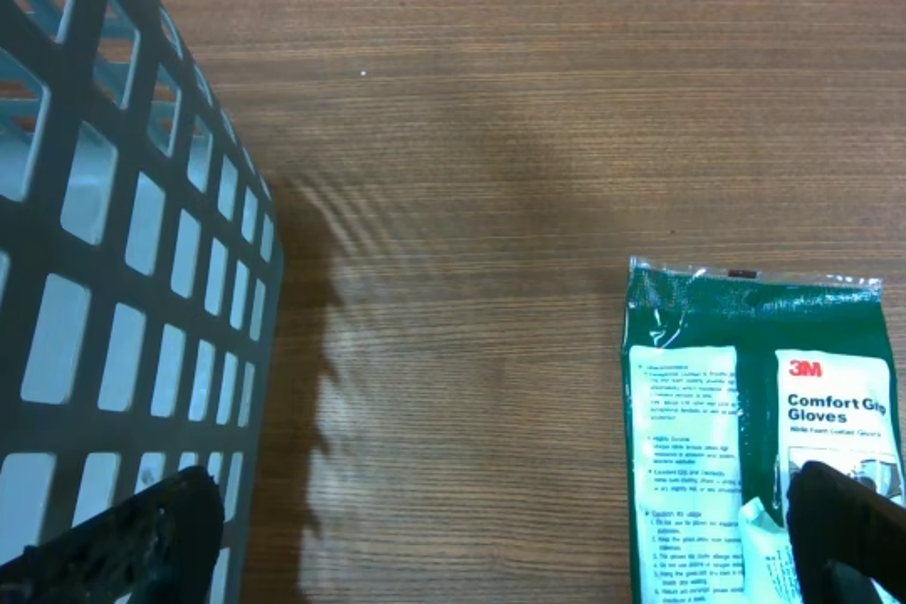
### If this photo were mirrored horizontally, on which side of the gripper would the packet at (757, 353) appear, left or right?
Left

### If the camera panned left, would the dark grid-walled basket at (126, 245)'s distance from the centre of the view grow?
No

